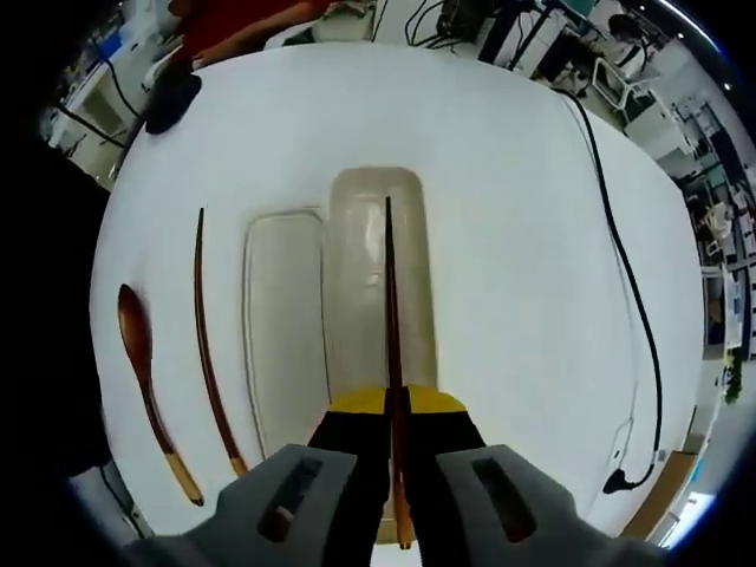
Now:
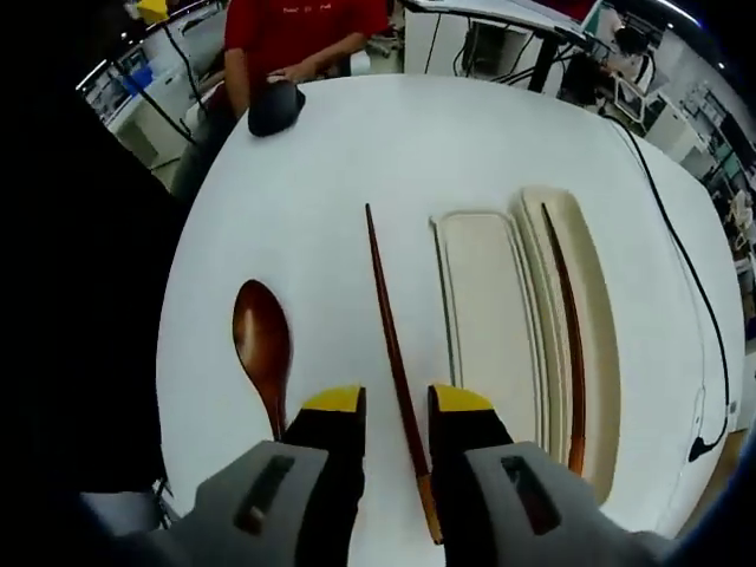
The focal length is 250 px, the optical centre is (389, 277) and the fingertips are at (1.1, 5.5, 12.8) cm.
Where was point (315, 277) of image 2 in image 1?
[164, 278]
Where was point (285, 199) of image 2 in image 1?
[156, 201]
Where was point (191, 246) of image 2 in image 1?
[103, 245]
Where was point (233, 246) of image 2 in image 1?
[123, 247]
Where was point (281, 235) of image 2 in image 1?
[148, 239]
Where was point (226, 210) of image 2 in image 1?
[123, 211]
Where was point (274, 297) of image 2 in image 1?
[138, 298]
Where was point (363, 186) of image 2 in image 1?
[213, 182]
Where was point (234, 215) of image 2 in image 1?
[127, 217]
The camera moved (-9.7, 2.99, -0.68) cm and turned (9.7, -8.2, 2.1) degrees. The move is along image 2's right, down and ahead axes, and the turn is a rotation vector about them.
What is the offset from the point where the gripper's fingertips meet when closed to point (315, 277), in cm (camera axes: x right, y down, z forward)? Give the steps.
In image 1: (164, 278)
Lens distortion: too large to triangulate
Depth by eye ≈ 15.3 cm
Right of the camera = (x - centre x) × depth / focal length = (315 - 389) × 15.3 / 250 = -4.5 cm
Down from the camera = (y - centre y) × depth / focal length = (277 - 277) × 15.3 / 250 = 0.0 cm
Offset = (right, down, depth) - fingertips = (-4.5, 0.0, 15.3) - (1.1, 5.5, 12.8) = (-5.6, -5.5, 2.5) cm
Between the fingers? no
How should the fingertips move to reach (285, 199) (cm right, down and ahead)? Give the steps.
In image 1: (156, 201)
Lens distortion: too large to triangulate
Depth by eye ≈ 17.7 cm
Right of the camera ≈ -8.2 cm
Down from the camera ≈ -6.1 cm
Offset = (right, down, depth) - fingertips = (-8.2, -6.1, 17.7) - (1.1, 5.5, 12.8) = (-9.3, -11.6, 4.9) cm
Between the fingers? no
